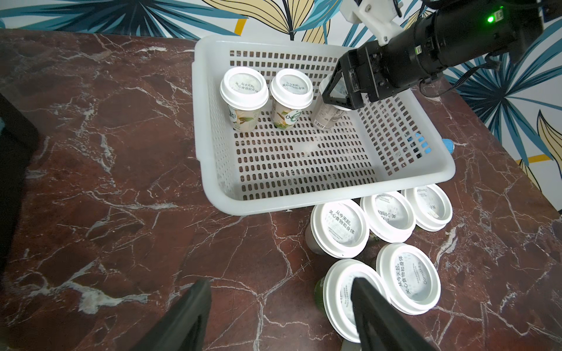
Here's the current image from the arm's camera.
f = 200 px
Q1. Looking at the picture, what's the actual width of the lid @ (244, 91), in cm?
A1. Around 7.0 cm across.

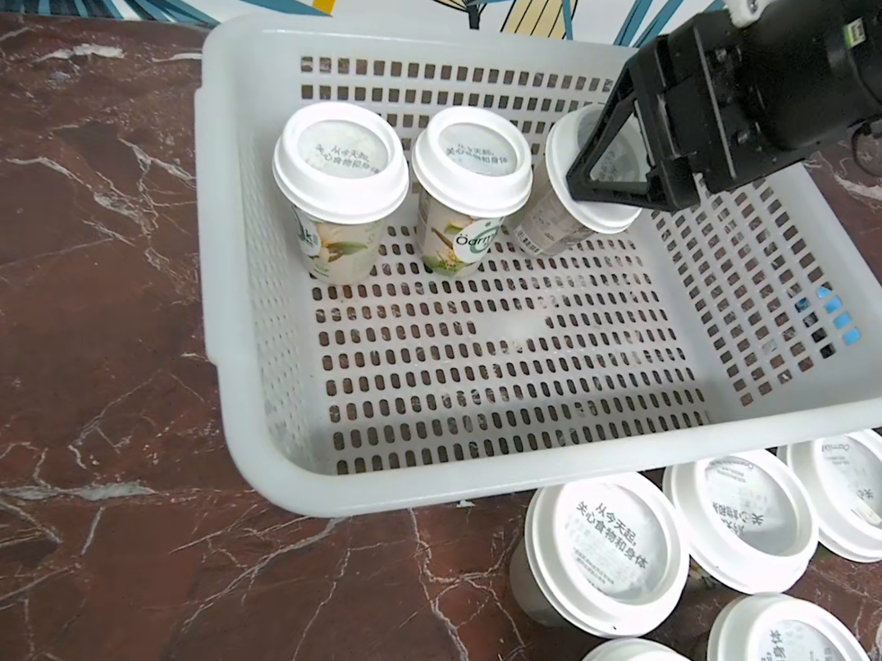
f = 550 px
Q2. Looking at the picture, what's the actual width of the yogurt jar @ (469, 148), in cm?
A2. Around 6.5 cm across.

